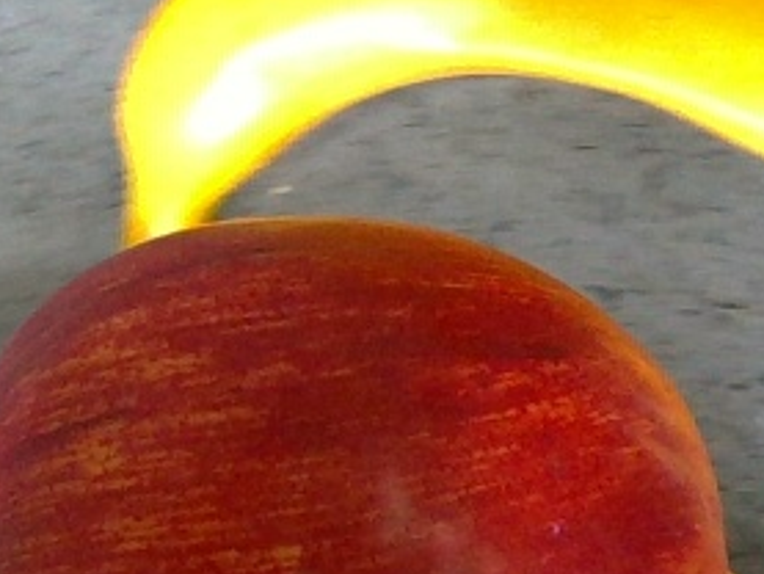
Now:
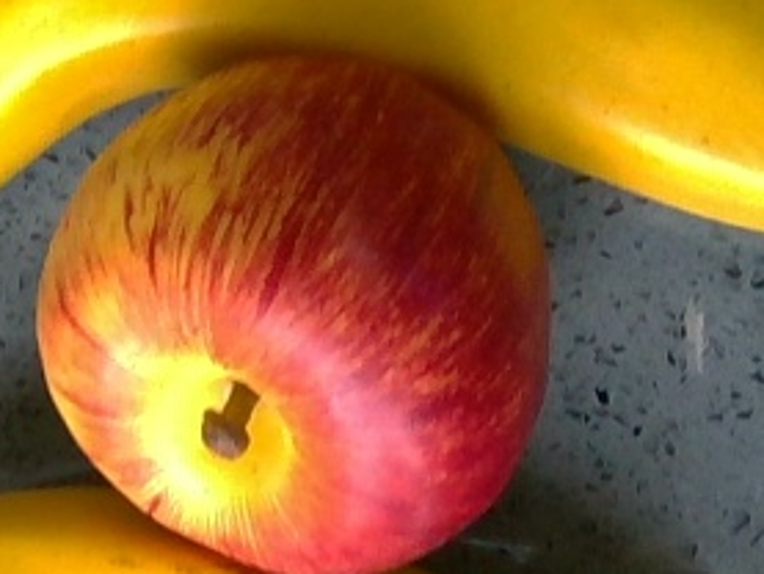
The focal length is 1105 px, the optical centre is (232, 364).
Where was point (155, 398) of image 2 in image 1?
out of view
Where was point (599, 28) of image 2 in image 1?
out of view
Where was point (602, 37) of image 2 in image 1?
out of view
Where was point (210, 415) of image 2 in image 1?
out of view
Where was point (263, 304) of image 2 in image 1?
out of view
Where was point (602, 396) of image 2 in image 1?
out of view
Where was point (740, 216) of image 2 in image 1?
out of view
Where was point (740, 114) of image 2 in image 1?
out of view
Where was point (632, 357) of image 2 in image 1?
out of view
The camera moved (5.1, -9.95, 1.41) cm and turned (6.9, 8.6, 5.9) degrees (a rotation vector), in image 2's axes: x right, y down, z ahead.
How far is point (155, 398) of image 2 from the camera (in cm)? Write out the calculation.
Same point in image 1: out of view, so can't triangulate
Depth by eye ≈ 14.9 cm
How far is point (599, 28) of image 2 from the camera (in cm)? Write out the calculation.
Same point in image 1: out of view, so can't triangulate
Depth by eye ≈ 15.4 cm
